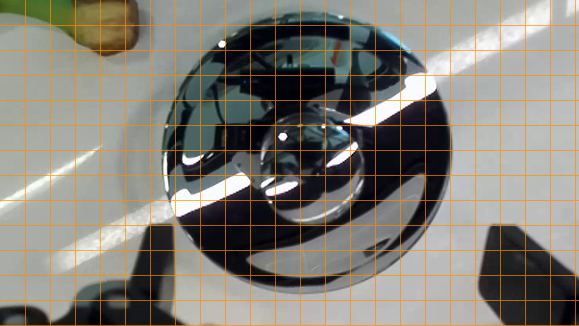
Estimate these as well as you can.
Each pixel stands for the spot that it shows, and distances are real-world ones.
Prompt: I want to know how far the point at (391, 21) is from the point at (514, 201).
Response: 102 millimetres.

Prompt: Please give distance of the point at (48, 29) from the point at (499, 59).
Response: 200 millimetres.

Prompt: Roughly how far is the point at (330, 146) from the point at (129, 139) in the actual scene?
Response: 97 millimetres.

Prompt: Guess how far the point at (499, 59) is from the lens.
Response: 267 millimetres.

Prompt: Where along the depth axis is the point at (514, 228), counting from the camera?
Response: 161 millimetres.

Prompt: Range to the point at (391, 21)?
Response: 260 millimetres.

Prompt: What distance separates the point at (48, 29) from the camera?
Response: 248 millimetres.

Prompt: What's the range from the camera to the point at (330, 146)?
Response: 229 millimetres.

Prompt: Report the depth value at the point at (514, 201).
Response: 283 millimetres.

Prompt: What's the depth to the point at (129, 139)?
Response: 263 millimetres.

